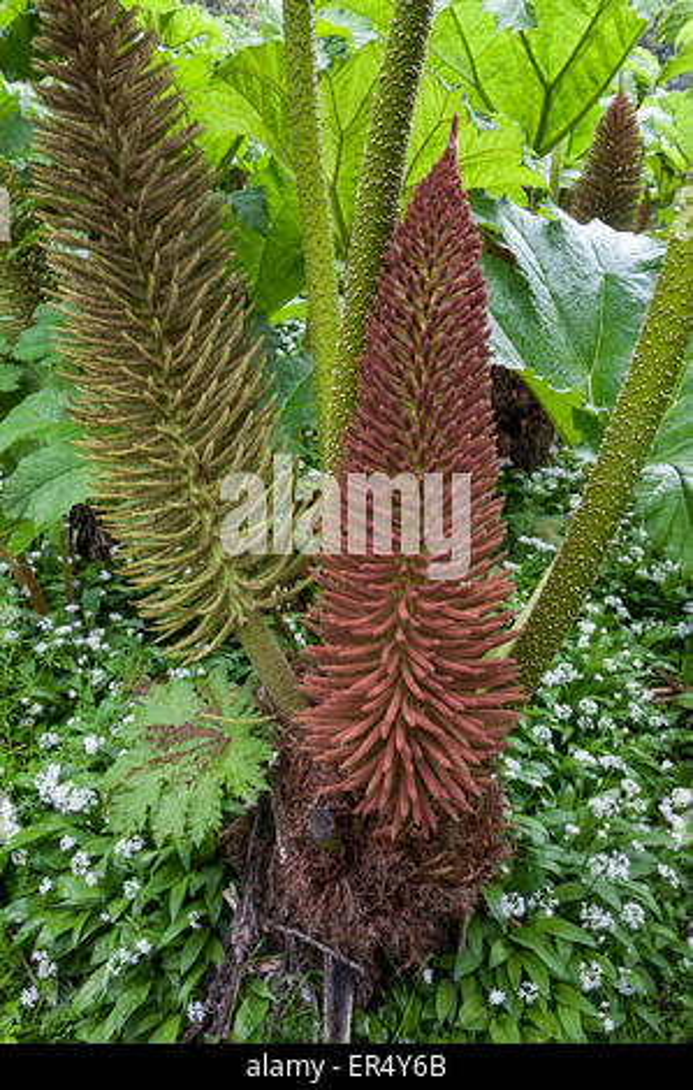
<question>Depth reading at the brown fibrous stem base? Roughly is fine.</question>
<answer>1.3 m</answer>
